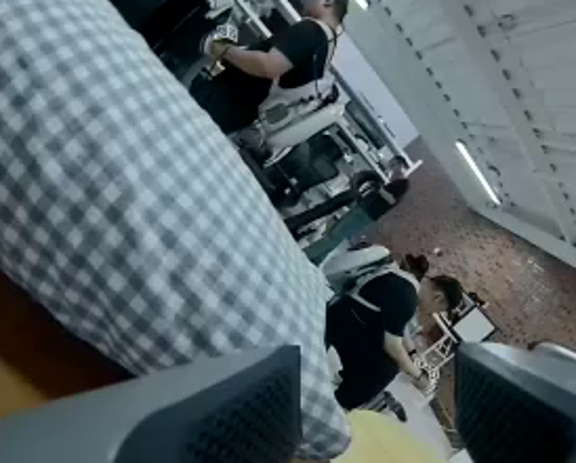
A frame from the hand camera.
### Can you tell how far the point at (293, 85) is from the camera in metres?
About 1.32 metres

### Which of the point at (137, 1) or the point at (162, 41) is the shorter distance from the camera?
The point at (137, 1)

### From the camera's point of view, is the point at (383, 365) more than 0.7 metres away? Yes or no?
Yes

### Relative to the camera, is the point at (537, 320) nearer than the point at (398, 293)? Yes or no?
No

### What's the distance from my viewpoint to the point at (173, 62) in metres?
About 2.08 metres

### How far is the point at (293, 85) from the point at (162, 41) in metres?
About 0.88 metres

